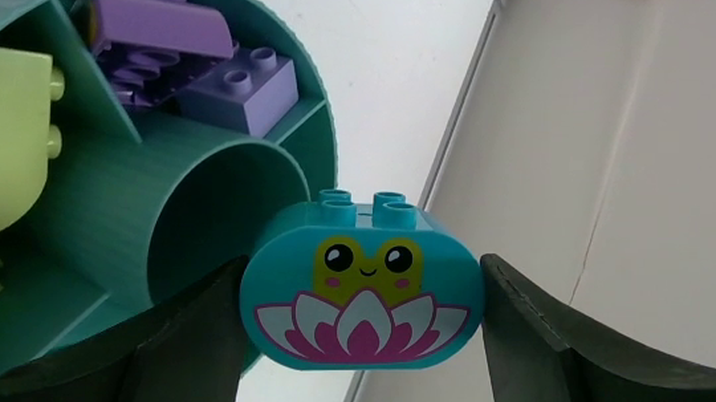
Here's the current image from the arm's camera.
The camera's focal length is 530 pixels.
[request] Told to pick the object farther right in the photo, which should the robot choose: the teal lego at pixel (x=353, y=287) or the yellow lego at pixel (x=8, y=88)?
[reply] the teal lego
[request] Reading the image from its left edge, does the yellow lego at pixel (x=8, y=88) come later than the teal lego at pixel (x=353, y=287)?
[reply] no
